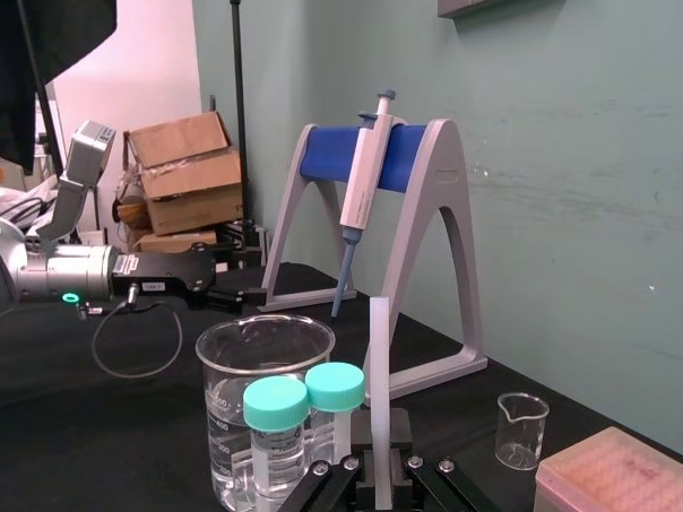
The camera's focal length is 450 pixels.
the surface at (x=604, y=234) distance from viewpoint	65.5 centimetres.
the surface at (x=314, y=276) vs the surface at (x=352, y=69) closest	The surface at (x=314, y=276).
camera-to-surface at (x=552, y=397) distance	44.9 centimetres.
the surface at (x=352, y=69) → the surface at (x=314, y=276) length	62.4 centimetres.
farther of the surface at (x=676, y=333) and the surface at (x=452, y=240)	The surface at (x=676, y=333).
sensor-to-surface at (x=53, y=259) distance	42.0 centimetres.
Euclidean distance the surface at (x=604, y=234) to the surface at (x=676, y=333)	16.6 centimetres.
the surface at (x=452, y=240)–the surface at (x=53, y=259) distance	38.7 centimetres.
